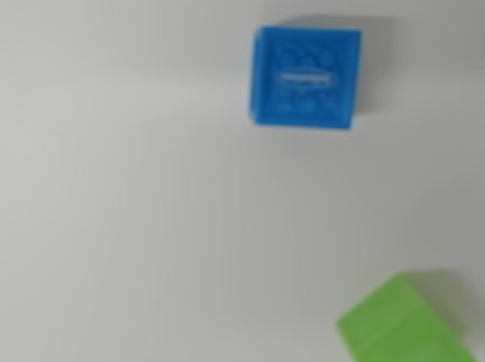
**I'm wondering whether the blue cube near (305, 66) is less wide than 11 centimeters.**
Yes.

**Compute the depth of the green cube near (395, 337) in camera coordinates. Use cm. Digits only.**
42.1

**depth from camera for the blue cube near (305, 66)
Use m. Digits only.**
0.392

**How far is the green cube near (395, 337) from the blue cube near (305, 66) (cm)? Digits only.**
16.7

